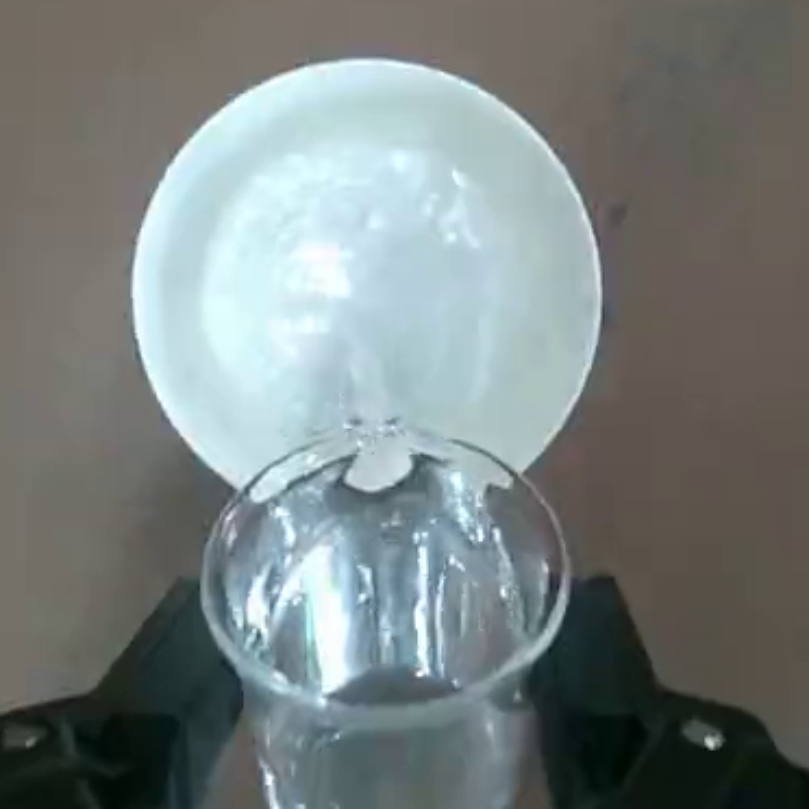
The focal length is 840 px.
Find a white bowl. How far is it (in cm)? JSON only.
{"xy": [368, 246], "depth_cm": 23.7}
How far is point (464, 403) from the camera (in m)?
0.232
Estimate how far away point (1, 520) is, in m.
0.244
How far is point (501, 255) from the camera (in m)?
0.229
